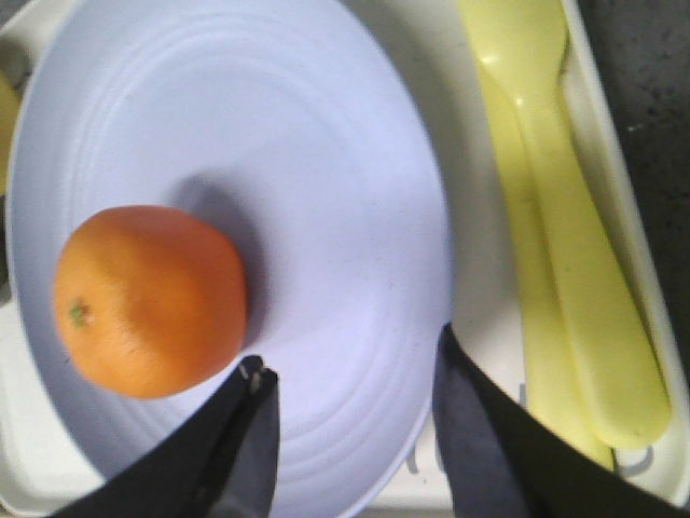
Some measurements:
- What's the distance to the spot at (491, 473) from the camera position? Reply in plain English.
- The spot at (491, 473) appears at a camera distance of 76mm.
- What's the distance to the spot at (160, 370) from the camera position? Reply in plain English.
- The spot at (160, 370) appears at a camera distance of 182mm.
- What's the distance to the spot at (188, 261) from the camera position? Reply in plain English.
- The spot at (188, 261) appears at a camera distance of 178mm.
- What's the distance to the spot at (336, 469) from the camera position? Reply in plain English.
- The spot at (336, 469) appears at a camera distance of 193mm.
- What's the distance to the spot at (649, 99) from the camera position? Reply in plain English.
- The spot at (649, 99) appears at a camera distance of 151mm.
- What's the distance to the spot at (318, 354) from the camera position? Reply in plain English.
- The spot at (318, 354) appears at a camera distance of 212mm.
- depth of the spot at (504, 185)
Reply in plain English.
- The distance from the camera to the spot at (504, 185) is 166mm.
